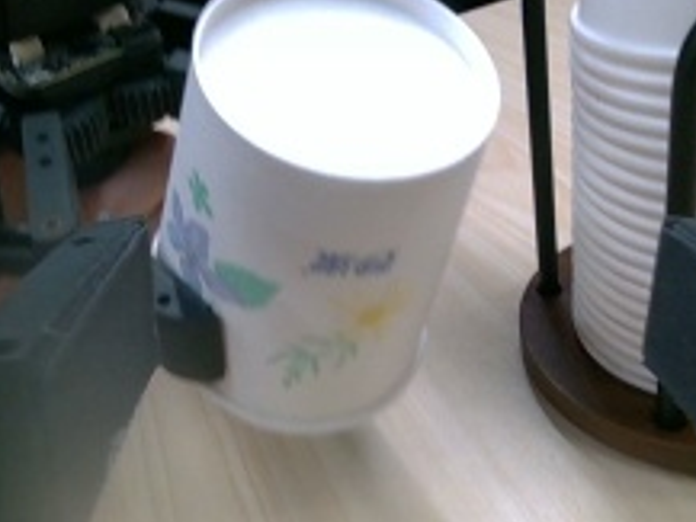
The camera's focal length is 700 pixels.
**Question:** Check if pixel x=399, y=421 is closer to camera than pixel x=72, y=209.
**Answer:** Nope

**Question:** Pixel x=639, y=385 vs pixel x=550, y=11: is the first one farther from the camera?
**Answer:** Nope

**Question:** From the camera, how far is pixel x=213, y=350, in metres?
**Answer:** Roughly 0.149 m

**Question:** In three-dimensional space, how far apart are pixel x=550, y=11 and pixel x=399, y=421, in metres?
**Answer:** Roughly 0.405 m

**Question:** Check if pixel x=110, y=123 is closer to camera than pixel x=46, y=177.
**Answer:** Nope

**Question:** If you stretched a string from pixel x=72, y=209 straight to pixel x=639, y=385, how long would it be, in metres?
**Answer:** Roughly 0.159 m

